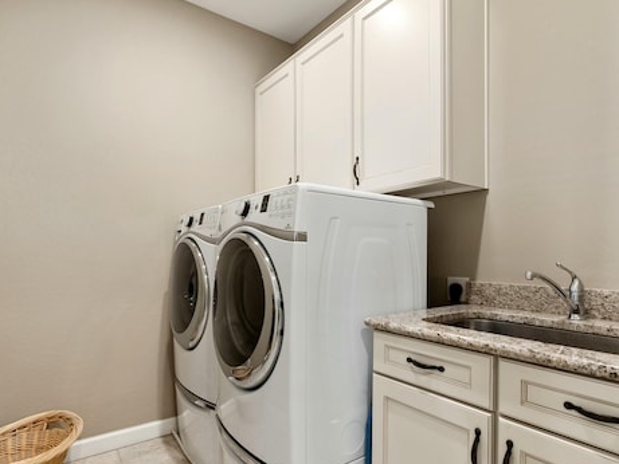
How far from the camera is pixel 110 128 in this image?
231cm

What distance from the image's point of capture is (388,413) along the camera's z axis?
4.04ft

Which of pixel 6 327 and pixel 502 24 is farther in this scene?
pixel 6 327

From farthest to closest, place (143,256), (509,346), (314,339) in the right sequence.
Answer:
(143,256) → (314,339) → (509,346)

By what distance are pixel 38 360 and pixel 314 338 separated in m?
1.65

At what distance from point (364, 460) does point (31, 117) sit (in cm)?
226

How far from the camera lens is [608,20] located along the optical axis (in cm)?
133

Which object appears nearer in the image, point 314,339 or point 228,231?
point 314,339

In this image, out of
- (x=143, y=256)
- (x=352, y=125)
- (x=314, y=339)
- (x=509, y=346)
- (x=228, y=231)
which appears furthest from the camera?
(x=143, y=256)

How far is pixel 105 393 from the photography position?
221 cm

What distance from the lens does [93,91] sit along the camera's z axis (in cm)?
227

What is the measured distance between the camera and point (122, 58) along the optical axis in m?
2.37

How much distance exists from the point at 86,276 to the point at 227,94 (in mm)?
1435

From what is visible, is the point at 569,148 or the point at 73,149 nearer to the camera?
the point at 569,148

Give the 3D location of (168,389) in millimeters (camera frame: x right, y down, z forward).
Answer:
(-849, 966, 2388)

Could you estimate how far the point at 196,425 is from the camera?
193 centimetres

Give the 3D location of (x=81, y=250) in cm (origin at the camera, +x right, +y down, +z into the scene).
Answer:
(-122, 11, 220)

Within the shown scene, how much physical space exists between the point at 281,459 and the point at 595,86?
5.57 ft

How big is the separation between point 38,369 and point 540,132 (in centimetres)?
263

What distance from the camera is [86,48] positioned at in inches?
89.4

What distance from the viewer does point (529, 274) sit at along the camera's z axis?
1299 mm

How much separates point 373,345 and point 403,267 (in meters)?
0.36

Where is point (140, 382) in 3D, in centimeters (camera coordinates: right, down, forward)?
(-98, 89, 231)
